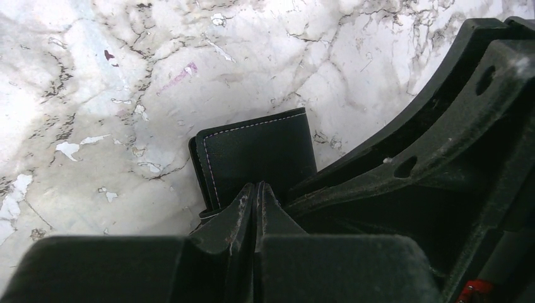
<question>Let me know the depth of the black stitched card holder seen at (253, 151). [inches] Just the number.</question>
<answer>6.1</answer>
